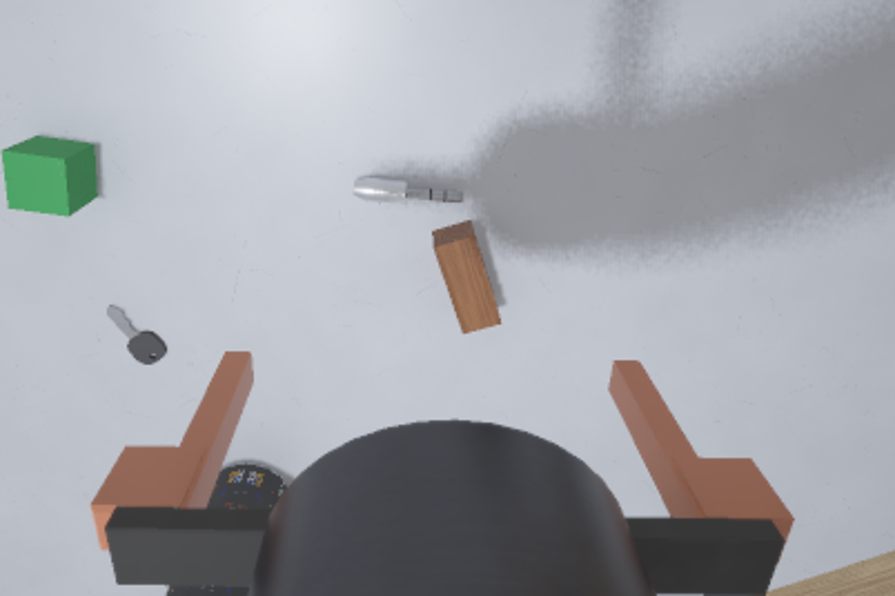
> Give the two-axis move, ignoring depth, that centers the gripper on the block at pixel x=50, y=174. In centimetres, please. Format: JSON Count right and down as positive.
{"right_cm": -17.9, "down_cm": -1.6}
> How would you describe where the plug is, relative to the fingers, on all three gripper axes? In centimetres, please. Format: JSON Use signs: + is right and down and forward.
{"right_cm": -1.1, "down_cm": -0.2, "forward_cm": 15.4}
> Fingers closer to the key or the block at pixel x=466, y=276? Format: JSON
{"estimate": "block"}
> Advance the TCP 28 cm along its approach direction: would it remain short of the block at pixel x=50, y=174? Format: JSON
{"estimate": false}
